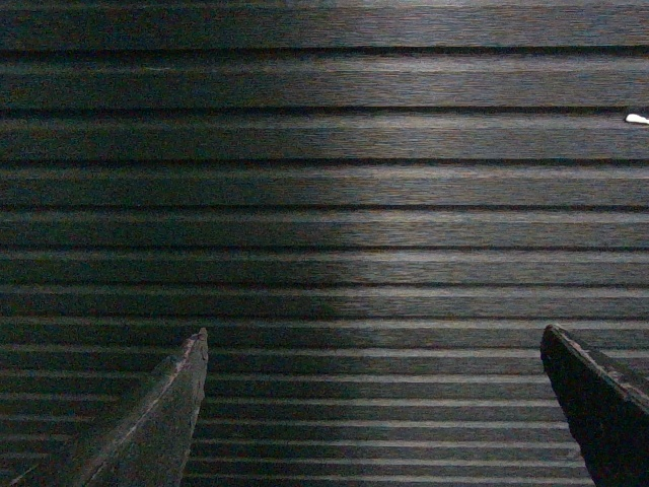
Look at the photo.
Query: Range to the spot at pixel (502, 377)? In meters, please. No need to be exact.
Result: 0.29
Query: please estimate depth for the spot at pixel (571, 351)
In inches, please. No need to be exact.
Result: 3
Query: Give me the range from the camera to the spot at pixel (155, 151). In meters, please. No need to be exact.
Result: 0.21
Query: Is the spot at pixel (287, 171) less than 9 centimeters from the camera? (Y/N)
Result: N
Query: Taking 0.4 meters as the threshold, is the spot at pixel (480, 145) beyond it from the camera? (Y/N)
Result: N
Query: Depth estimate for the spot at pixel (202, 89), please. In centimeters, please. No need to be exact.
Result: 20
